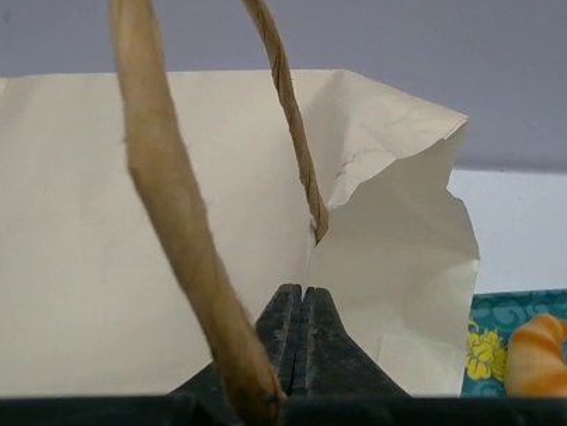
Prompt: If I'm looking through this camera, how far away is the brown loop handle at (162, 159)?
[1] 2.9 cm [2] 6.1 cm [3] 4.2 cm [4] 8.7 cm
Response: 3

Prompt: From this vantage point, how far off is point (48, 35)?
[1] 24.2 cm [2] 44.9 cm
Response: 2

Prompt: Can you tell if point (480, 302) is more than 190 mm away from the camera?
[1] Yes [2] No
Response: 1

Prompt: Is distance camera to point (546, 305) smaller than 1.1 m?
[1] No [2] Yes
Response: 2

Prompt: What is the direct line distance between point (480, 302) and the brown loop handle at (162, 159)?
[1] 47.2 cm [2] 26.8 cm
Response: 1

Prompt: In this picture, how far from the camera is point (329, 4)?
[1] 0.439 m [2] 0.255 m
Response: 1

